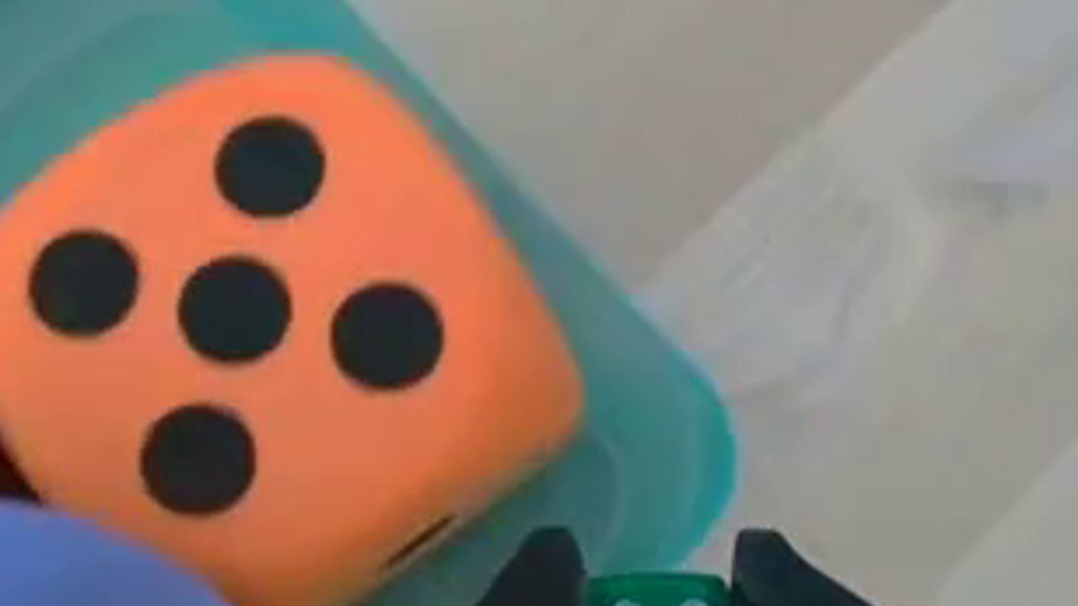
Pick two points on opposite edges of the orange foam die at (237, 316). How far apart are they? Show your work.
True size ≈ 8.1 cm
Edges: (101, 130), (414, 556)
Apparent size = √((414 - 101)² + (556 - 130)²) = 529 px
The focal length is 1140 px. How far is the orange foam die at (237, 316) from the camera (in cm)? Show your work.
Depth = focal length · true size / apparent size = 1140 · 8.1 / 529 = 17.5 cm
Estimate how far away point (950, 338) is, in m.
0.26
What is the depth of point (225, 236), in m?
0.17
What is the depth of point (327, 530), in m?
0.16
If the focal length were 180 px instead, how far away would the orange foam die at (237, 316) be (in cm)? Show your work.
Depth = focal length · true size / apparent size = 180 · 8.1 / 529 = 2.8 cm
